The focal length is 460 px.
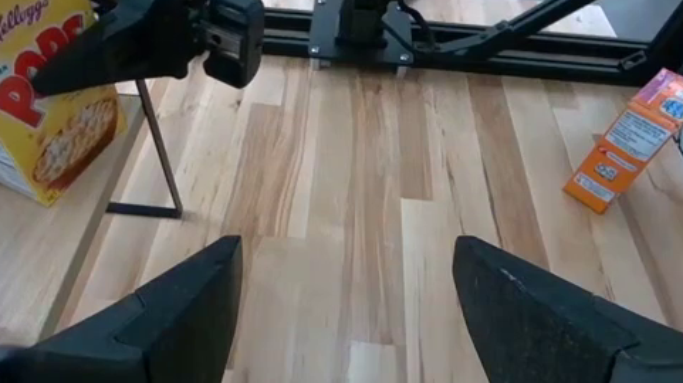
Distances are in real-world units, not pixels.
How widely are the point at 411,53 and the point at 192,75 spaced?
26.3cm

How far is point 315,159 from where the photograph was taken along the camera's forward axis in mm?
475

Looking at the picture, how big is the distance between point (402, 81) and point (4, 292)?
1.501 ft

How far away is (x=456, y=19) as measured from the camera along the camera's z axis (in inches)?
25.07

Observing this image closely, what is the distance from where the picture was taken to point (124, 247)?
1.293 ft

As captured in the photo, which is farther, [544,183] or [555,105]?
[555,105]

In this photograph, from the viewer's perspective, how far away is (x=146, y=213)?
0.414 meters

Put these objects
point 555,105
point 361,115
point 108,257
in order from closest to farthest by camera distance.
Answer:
1. point 108,257
2. point 361,115
3. point 555,105

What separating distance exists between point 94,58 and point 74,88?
18 mm

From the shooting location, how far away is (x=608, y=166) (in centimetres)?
42.9

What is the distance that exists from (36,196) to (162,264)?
0.166 metres

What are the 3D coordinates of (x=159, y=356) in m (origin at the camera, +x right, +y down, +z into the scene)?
(-0.025, 0.023, 0.062)

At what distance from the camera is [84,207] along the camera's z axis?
247mm

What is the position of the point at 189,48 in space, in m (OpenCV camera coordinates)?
(-0.083, -0.078, 0.245)

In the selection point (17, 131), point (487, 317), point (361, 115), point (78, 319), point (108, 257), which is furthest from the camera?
point (361, 115)

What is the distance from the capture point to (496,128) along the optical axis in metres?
0.526

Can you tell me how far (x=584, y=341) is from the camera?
0.215 ft

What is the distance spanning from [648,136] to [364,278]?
0.261m

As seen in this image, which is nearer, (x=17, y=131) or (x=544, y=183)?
(x=17, y=131)

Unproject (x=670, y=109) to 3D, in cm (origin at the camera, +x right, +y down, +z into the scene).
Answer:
(26.3, -6.6, 38.0)

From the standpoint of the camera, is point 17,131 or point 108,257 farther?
point 108,257

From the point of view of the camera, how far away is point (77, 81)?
8.46 inches

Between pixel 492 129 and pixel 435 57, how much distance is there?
0.116 m
